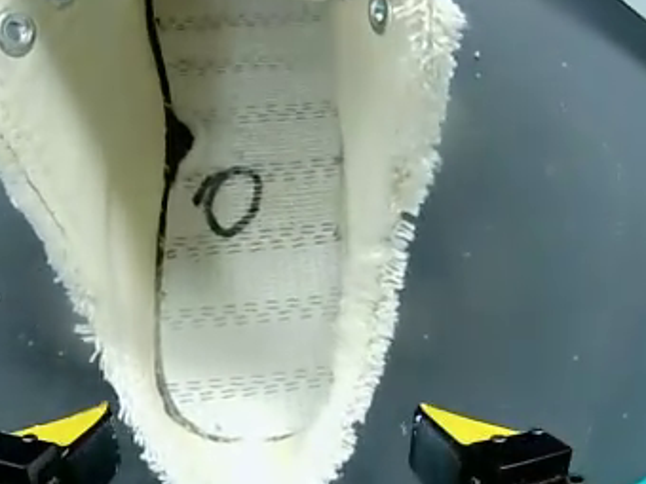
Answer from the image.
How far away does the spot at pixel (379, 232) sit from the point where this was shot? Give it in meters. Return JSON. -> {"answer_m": 0.081}
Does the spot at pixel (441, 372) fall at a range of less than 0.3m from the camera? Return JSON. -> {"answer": true}
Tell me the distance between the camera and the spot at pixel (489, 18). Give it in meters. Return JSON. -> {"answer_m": 0.189}
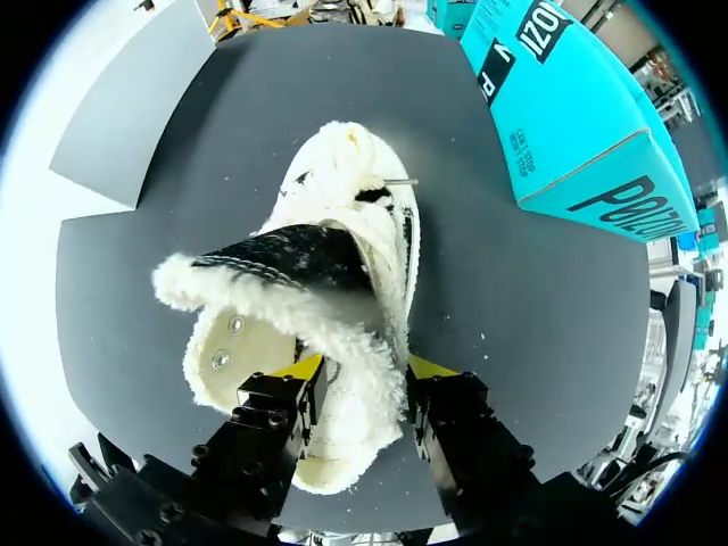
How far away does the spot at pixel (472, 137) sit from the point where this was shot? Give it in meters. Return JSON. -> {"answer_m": 0.198}
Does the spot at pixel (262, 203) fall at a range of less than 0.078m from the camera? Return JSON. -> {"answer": false}
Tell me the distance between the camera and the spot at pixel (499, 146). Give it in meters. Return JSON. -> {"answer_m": 0.199}
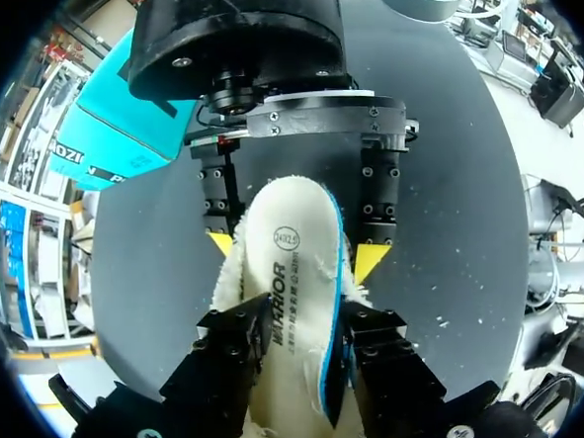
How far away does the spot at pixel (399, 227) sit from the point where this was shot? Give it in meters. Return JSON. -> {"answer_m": 0.140}
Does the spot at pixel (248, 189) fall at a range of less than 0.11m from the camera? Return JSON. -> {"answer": false}
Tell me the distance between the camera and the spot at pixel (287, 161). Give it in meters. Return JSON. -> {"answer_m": 0.174}
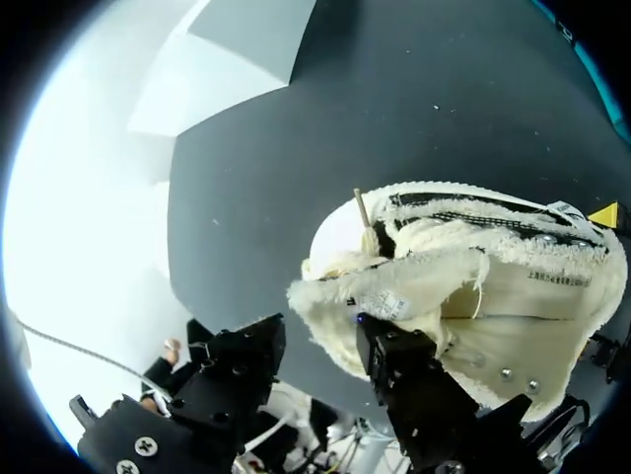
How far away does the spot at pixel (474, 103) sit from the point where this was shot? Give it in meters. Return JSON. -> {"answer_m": 0.104}
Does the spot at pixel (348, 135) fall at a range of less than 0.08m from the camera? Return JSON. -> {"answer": false}
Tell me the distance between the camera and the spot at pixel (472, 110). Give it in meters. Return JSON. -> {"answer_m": 0.107}
